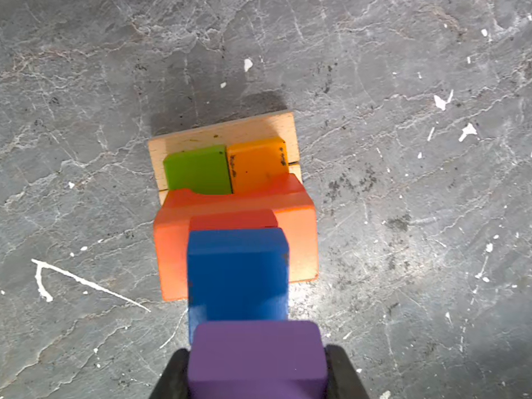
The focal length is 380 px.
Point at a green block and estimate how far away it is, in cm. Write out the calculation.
Pixel: (198, 171)
Edges: (166, 177), (228, 168)
Size in pixels = sqrt((228 - 166)^2 + (177 - 168)^2) = 63 px
True size ≈ 2.9 cm
Distance = focal length * true size / size in pixels = 380 * 2.9 / 63 = 17.5 cm
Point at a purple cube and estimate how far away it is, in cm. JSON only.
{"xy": [258, 366], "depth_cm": 8.2}
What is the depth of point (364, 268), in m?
0.231
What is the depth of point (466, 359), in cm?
25.2
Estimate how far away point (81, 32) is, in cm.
19.0
